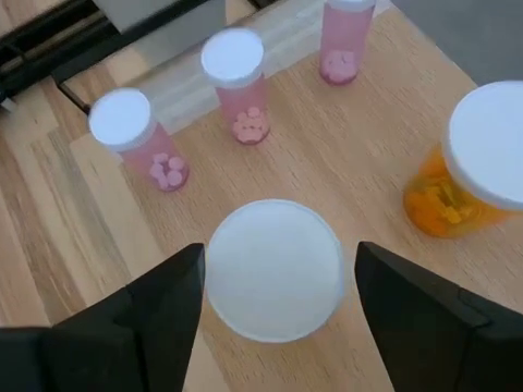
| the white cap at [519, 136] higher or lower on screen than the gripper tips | higher |
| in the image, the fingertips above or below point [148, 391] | above |
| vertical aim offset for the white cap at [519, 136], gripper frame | 3.6 cm up |
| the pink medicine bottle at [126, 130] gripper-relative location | 5.7 cm to the left / 3.3 cm up / 4.0 cm forward |
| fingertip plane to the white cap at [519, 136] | 1.3 cm |
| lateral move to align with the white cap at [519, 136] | 7.4 cm to the right |
